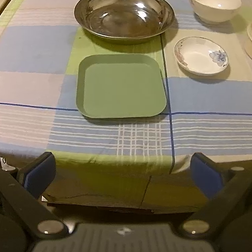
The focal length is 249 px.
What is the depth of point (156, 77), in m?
0.43
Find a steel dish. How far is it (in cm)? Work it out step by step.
Position in the image: (125, 15)
Edges: (73, 13), (175, 17)
Size in pixels = sqrt((175 - 73)**2 + (17 - 13)**2) = 102 px
Physical size ~ 21.7 cm
Distance from the camera = focal length * physical size / size in pixels = 249 * 21.7 / 102 = 53.0 cm
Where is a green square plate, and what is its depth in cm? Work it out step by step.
Position in the image: (122, 90)
Edges: (76, 86), (164, 86)
Size in pixels = 164 - 76 = 88 px
Physical size ~ 14.5 cm
Distance from the camera = focal length * physical size / size in pixels = 249 * 14.5 / 88 = 41.0 cm
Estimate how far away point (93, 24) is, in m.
0.52
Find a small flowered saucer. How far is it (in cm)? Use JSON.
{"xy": [201, 55], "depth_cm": 46.4}
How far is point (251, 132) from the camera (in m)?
0.35
